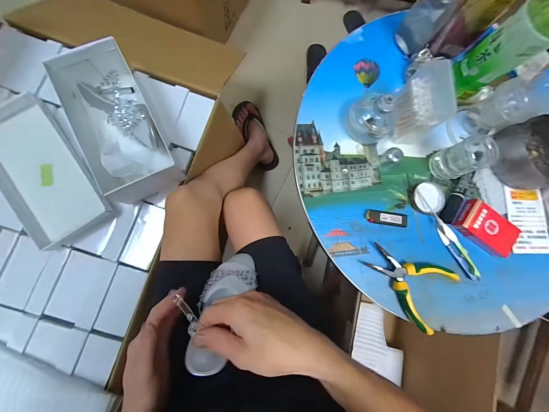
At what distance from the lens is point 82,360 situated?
1.623 ft

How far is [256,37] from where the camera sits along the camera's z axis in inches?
41.49

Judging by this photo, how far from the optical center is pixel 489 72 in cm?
37.3

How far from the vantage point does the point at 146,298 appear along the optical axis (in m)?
0.488

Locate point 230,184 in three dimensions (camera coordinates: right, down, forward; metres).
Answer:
(-0.111, -0.053, 0.610)

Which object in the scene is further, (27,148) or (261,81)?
(261,81)

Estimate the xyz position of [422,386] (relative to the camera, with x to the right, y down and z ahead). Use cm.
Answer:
(42.8, 52.3, 70.7)

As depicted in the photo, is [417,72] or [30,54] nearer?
[417,72]

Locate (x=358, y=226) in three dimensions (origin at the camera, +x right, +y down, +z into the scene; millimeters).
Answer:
(136, 33, 395)

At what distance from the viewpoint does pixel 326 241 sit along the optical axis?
38.7 cm

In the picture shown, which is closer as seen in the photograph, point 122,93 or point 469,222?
point 469,222

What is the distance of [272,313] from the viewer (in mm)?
253

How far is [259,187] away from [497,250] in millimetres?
624

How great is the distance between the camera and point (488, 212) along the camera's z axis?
1.300 ft

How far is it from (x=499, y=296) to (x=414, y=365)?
0.488m

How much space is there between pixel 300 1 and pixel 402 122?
94.3 centimetres

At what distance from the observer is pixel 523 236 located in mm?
419

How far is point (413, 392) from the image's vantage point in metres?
0.729

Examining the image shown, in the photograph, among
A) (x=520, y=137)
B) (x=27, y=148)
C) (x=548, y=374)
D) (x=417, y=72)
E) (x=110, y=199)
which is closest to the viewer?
(x=417, y=72)

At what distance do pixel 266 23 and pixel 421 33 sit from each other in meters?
0.832

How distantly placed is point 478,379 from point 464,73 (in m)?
0.665

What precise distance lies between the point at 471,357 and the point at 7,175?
114.1 cm

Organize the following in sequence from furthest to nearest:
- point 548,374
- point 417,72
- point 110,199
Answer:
point 548,374, point 110,199, point 417,72
